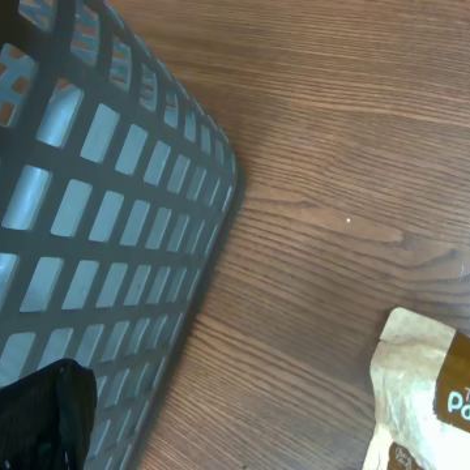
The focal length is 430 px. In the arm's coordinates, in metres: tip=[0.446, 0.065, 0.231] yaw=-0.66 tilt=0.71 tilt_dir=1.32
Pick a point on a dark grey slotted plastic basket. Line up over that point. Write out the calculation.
Dark grey slotted plastic basket: at (60, 183)
Spot straight below the gripper: (387, 338)
Gap right in the image ≈ -0.113 m
Gap up in the image ≈ 0.068 m
Image right, in the arm's axes = (cos(yaw), sin(yaw)) = (cos(-0.66), sin(-0.66)) = (0.790, -0.613)
Image up, in the arm's axes = (-sin(yaw), cos(yaw)) = (0.613, 0.790)
Move = gap right × image right + gap up × image up = -0.113 × (0.790, -0.613) + 0.068 × (0.613, 0.790) = (-0.048, 0.123) m
Target = tip + move = (0.446, 0.065) + (-0.048, 0.123) = (0.398, 0.188) m
Length of the move = √((-0.048)² + 0.123²) = 0.132 m
Already lined up (within 0.02 m)? 0.132 ≥ 0.02, so no
